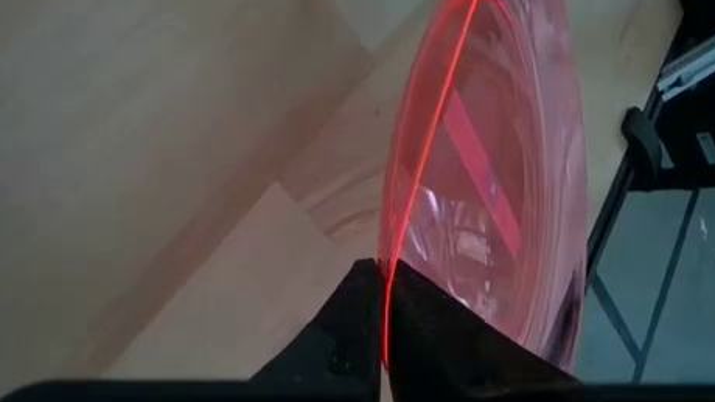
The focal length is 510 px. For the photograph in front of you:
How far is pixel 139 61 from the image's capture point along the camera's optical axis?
0.169 m

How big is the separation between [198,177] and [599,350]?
2.244 meters

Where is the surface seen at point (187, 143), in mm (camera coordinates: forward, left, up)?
(179, 61, 21)

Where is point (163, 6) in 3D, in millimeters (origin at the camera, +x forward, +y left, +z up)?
(175, 69, 69)

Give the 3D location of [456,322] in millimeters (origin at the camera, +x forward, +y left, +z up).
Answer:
(75, -14, -18)

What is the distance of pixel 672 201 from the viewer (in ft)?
8.440

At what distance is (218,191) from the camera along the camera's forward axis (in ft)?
0.608

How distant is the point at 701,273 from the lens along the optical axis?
9.085 feet

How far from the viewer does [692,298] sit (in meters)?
2.679

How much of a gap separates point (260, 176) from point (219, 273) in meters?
0.041

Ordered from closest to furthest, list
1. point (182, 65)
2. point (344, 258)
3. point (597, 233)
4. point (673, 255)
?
point (182, 65), point (344, 258), point (597, 233), point (673, 255)

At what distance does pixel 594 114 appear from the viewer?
36.3 cm

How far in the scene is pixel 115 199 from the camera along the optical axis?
0.534ft

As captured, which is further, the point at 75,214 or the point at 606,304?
the point at 606,304

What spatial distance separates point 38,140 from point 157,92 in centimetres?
4.1

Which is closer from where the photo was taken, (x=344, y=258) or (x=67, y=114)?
(x=67, y=114)

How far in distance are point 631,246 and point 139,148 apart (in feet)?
8.149

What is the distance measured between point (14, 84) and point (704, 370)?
3.386 metres

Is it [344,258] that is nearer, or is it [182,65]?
[182,65]

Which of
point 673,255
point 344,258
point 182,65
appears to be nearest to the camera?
point 182,65

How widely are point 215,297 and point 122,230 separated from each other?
0.041 metres

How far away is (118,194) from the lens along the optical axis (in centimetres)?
16.3

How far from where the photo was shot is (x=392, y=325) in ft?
0.288
